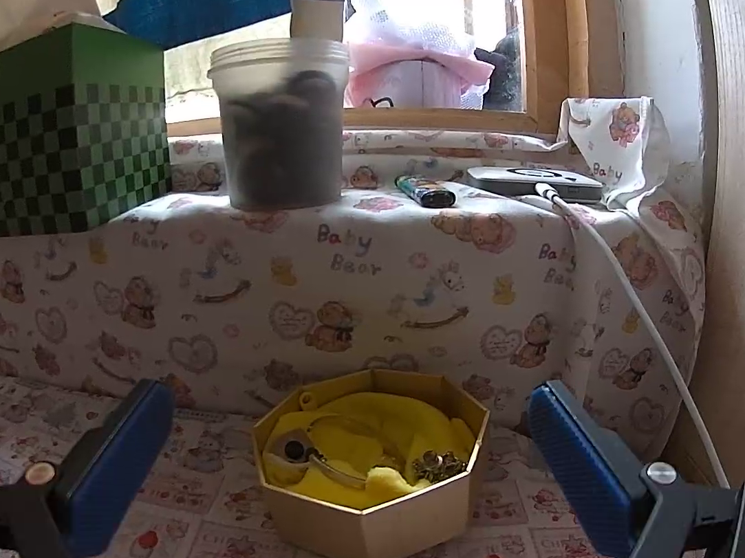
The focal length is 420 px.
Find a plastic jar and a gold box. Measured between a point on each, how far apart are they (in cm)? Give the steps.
Plastic jar: pixel (280, 90), depth ≈ 22.8 cm
Gold box: pixel (375, 537), depth ≈ 14.6 cm
Offset across the image ≈ 21.9 cm
Depth offset = 22.8 - 14.6 = 8.2 cm
Distance = sqrt(offset across the image^2 + depth offset^2) = sqrt(21.9^2 + 8.2^2) = 23.4 cm
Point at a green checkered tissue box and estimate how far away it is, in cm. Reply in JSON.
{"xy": [51, 133], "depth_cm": 19.9}
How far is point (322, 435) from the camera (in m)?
0.222
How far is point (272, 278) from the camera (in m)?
0.244
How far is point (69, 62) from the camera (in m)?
0.185
